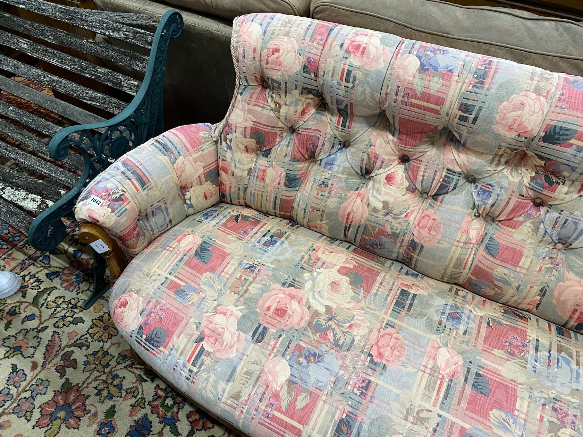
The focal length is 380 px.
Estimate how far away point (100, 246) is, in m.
0.973
